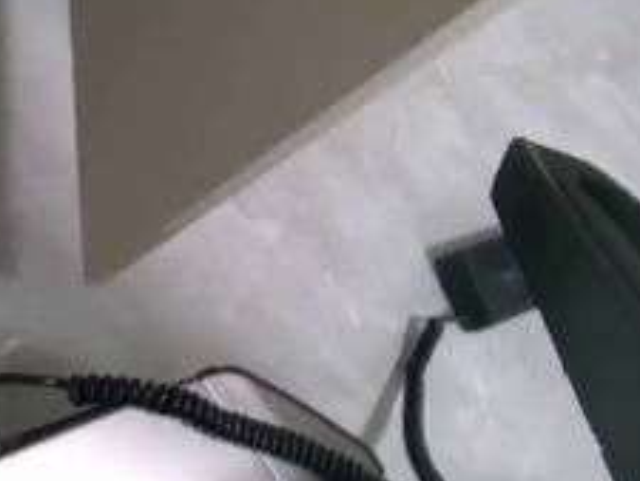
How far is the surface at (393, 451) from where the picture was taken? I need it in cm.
Roughly 100 centimetres from the viewpoint.
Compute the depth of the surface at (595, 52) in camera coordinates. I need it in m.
About 1.42 metres from the camera.
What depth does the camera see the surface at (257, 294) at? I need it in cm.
Maybe 98 centimetres.
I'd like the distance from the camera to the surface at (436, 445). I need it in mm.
The camera is 1042 millimetres from the surface at (436, 445).
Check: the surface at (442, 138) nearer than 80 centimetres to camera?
No.
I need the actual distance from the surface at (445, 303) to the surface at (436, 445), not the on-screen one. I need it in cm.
Straight line: 16 centimetres.
